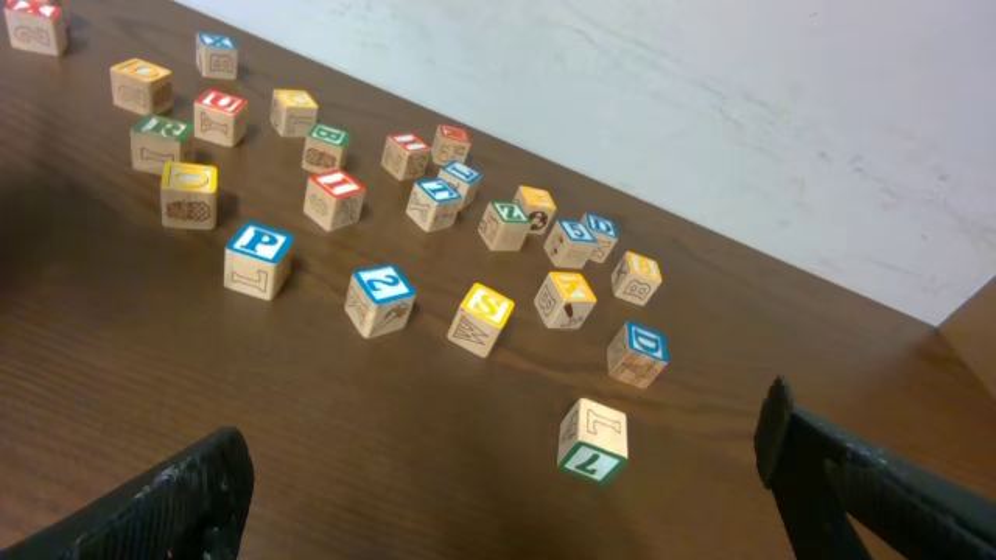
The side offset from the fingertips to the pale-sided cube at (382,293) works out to 6.7 cm left.
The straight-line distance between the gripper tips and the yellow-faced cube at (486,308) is 22.5 cm.
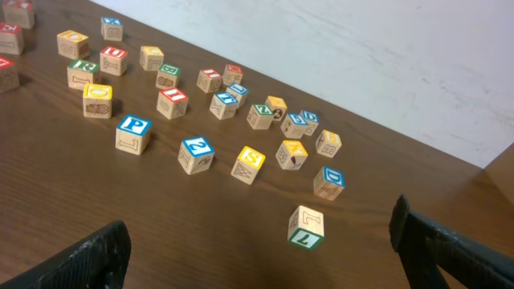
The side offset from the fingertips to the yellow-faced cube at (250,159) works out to 0.6 cm left.
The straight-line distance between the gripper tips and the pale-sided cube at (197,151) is 21.4 cm.
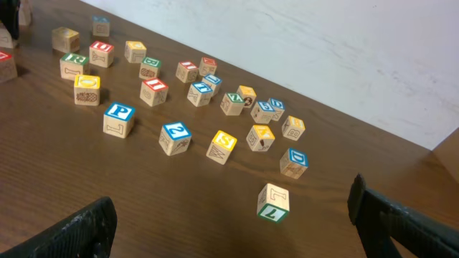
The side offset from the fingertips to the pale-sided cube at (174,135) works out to 6.8 cm left.
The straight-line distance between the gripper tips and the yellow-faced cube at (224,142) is 22.5 cm.
